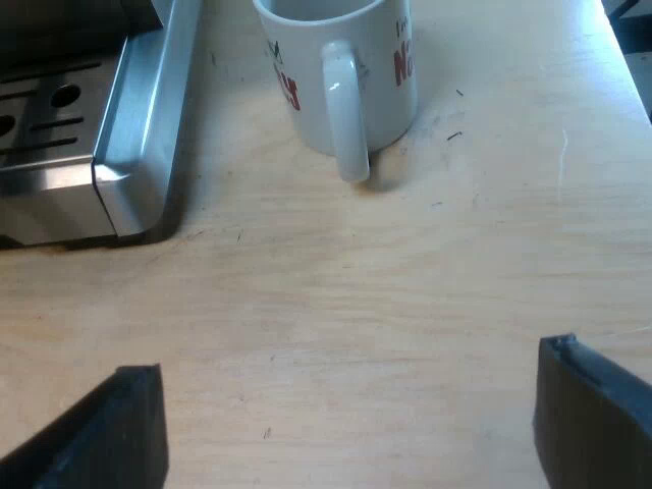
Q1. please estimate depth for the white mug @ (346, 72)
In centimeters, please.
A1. 30.3

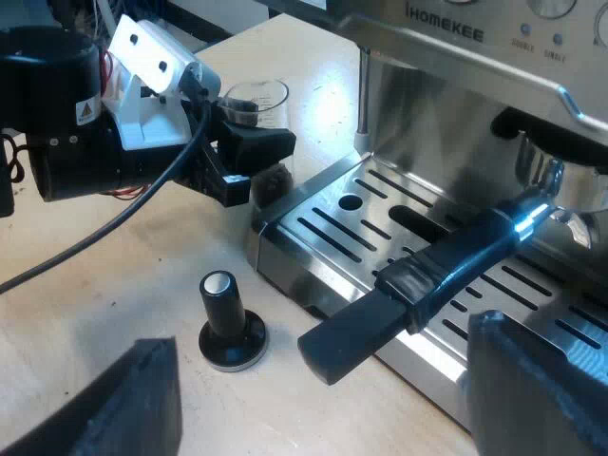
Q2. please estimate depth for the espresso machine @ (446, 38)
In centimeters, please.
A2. 23.7

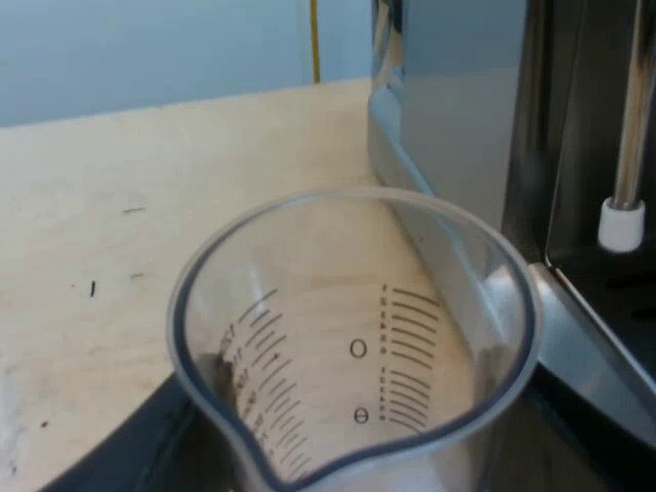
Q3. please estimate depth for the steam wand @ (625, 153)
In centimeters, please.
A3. 18.4

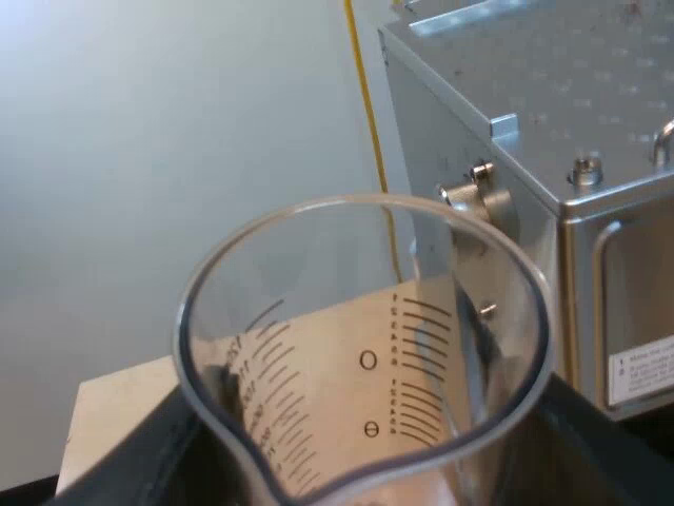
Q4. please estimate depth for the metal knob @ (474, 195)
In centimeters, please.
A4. 25.9

